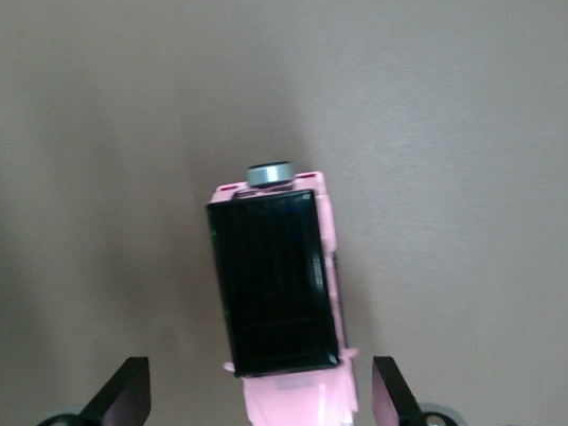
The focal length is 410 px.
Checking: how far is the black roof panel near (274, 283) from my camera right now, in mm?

Roughly 159 mm from the viewpoint.

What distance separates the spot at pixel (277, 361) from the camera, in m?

Looks like 0.164 m.

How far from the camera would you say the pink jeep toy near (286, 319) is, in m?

Its depth is about 0.161 m.

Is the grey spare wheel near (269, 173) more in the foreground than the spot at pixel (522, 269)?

Yes.

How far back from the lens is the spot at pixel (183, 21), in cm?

About 19.8 cm.

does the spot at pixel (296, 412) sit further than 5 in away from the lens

Yes.

